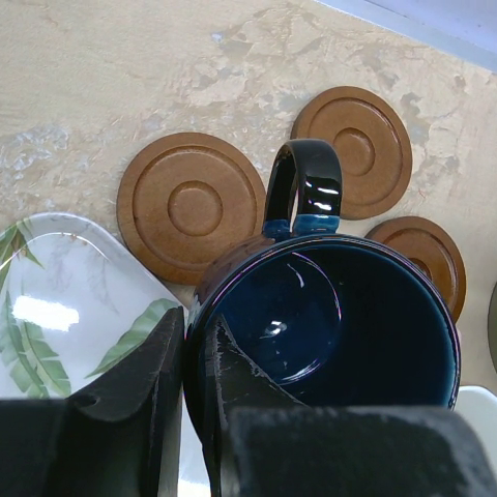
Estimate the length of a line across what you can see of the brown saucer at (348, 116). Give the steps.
Actual size: about 10.8 cm
Opposite edges: (323, 92), (393, 204)
Size in the image = sqrt((393 - 323)^2 + (204 - 92)^2) = 132 px
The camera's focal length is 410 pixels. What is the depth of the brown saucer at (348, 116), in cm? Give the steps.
Distance = focal length * actual size / size in the image = 410 * 10.8 / 132 = 33.5 cm
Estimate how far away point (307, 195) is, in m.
0.128
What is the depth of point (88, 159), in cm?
27.9
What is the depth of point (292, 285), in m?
0.174
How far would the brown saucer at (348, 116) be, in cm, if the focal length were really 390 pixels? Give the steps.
Distance = focal length * actual size / size in the image = 390 * 10.8 / 132 = 31.9 cm
